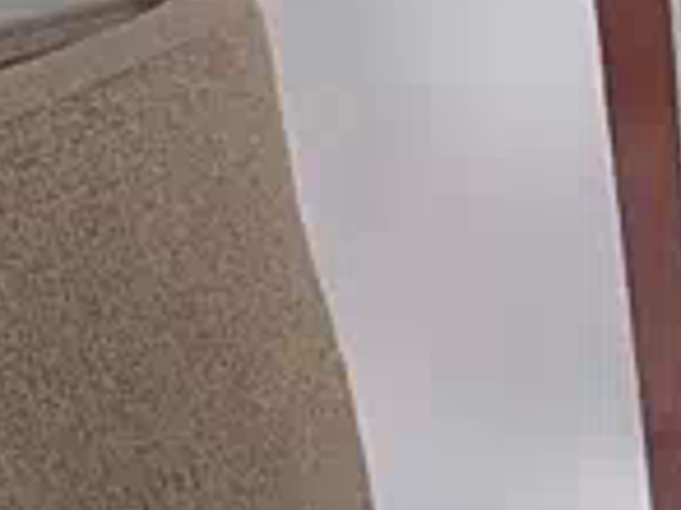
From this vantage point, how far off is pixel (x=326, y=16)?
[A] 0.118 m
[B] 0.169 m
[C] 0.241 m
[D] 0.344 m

D

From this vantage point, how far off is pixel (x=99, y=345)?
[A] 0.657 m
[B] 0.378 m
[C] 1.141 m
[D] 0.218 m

D

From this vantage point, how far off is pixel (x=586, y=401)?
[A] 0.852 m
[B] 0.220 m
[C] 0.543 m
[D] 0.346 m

C

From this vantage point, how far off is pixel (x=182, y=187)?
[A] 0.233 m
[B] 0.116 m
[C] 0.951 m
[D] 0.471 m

A

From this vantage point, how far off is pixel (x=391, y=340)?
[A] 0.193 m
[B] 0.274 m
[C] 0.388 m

C

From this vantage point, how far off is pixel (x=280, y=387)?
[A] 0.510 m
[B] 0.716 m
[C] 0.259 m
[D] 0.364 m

C

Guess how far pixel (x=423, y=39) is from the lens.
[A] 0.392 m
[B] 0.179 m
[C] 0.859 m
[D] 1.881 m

A

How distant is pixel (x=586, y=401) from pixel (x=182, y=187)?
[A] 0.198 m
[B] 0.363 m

B

